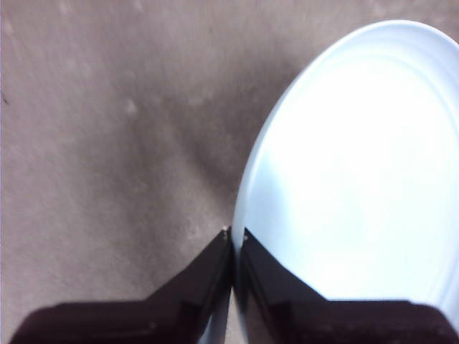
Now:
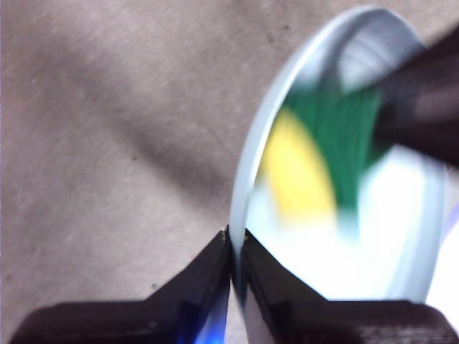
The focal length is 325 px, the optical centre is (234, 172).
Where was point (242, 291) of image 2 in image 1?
on the gripper
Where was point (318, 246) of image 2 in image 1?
out of view
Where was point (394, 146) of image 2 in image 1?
out of view
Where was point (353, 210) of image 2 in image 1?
out of view
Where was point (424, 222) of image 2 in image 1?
out of view
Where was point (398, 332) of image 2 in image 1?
on the gripper
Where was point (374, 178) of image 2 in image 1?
out of view
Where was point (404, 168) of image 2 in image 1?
out of view
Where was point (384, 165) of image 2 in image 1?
out of view
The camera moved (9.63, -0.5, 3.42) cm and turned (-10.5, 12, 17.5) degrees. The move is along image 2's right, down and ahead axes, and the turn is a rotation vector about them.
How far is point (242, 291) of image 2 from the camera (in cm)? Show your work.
Match in image 1: it moves with the camera, so can't triangulate
Depth ≈ 11.1 cm
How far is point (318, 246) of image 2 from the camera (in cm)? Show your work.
Match in image 1: out of view, so can't triangulate
Depth ≈ 16.7 cm
